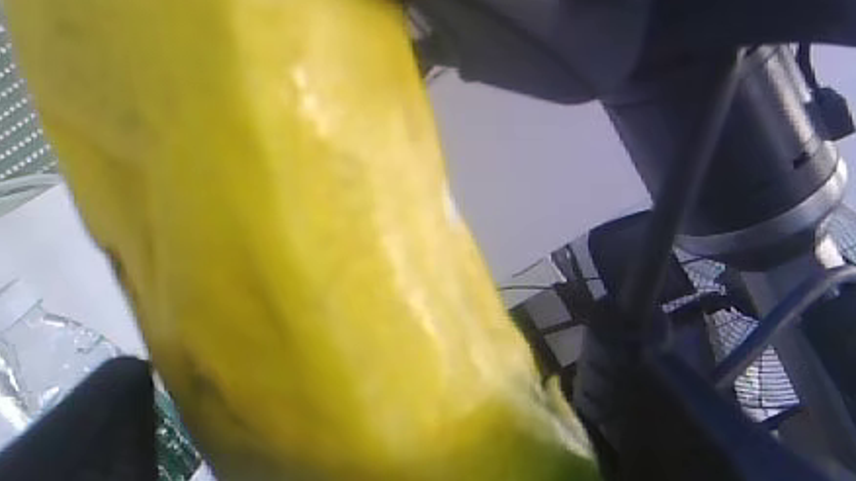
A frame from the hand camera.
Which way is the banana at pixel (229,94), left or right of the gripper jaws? left
